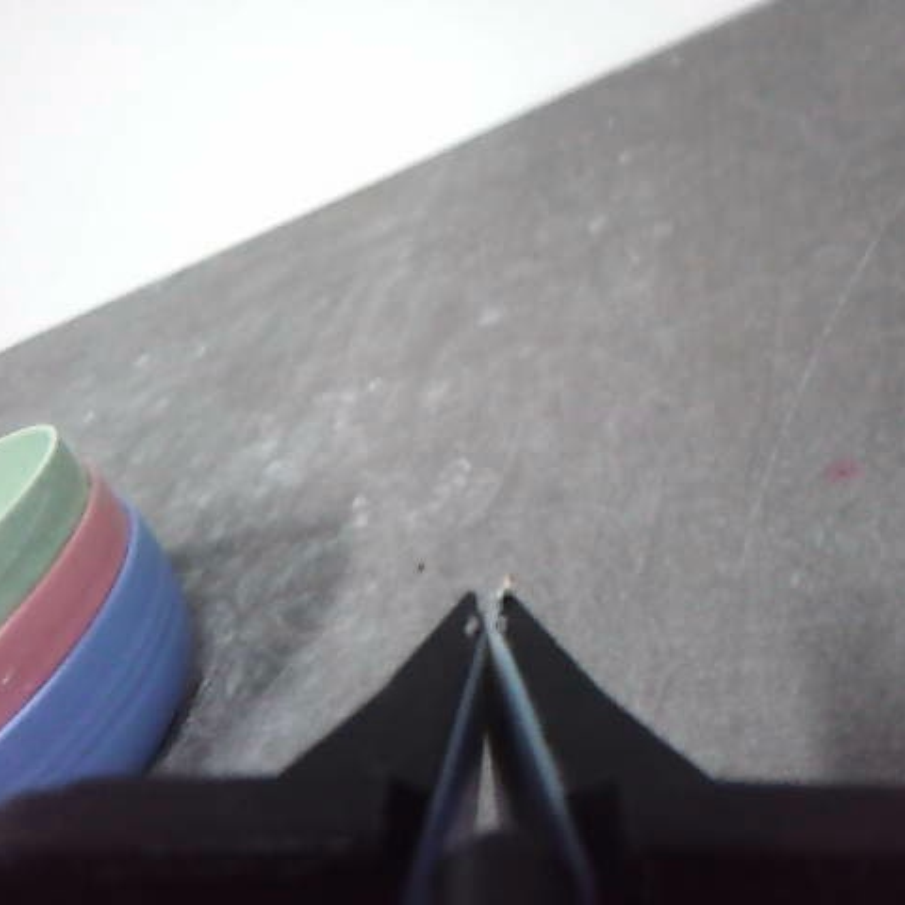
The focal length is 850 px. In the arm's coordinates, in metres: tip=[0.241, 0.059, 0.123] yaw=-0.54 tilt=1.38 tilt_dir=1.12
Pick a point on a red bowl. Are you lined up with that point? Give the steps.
Red bowl: at (12, 651)
Where the gripper would land if lowered vertically: below the picture
Error right in the picture ≈ -0.167 m
Error up in the picture ≈ 0.081 m
Picture right, in the arm's axes = (cos(yaw), sin(yaw)) = (cos(-0.54), sin(-0.54)) = (0.858, -0.514)
Picture up, in the arm's axes = (-sin(yaw), cos(yaw)) = (0.514, 0.858)
Move = error right · picture right + error up · picture up = -0.167 · (0.858, -0.514) + 0.081 · (0.514, 0.858) = (-0.102, 0.155) m
Target = tip + move = (0.241, 0.059) + (-0.102, 0.155) = (0.139, 0.214) m
Distance to move = √((-0.102)² + 0.155²) = 0.186 m
Lined up (within 0.02 m)? 0.186 ≥ 0.02, so no
